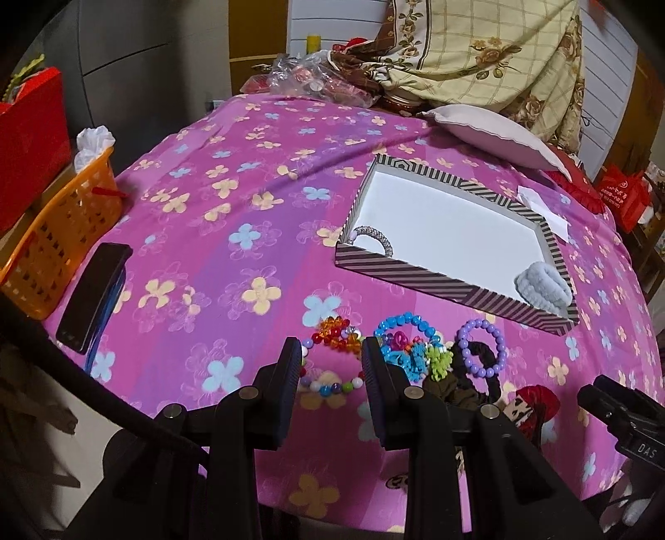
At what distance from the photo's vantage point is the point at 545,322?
23.1 cm

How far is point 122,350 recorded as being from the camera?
196mm

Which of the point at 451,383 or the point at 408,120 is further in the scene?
the point at 408,120

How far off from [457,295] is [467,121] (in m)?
0.461

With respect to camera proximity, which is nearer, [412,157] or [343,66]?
[412,157]

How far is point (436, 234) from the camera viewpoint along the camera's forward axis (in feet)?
1.068

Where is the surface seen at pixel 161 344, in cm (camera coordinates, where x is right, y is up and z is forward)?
(-17.3, -6.6, 20.9)

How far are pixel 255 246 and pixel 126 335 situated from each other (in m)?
0.188

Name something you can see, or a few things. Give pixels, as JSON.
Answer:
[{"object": "tangled beaded bracelets", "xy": [333, 362]}, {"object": "dark phone", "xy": [94, 291]}]

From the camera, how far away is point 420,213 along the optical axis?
350 millimetres

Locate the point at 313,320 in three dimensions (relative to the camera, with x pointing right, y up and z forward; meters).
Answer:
(-0.019, -0.039, 0.242)

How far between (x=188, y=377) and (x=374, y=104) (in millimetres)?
988

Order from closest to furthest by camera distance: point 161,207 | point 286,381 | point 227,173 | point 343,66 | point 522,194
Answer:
point 286,381 < point 161,207 < point 227,173 < point 522,194 < point 343,66

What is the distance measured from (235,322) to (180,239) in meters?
0.150

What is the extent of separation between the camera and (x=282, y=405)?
75 mm

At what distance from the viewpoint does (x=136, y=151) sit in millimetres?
856

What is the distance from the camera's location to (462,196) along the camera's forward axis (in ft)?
1.263

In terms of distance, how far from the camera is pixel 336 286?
0.267 m
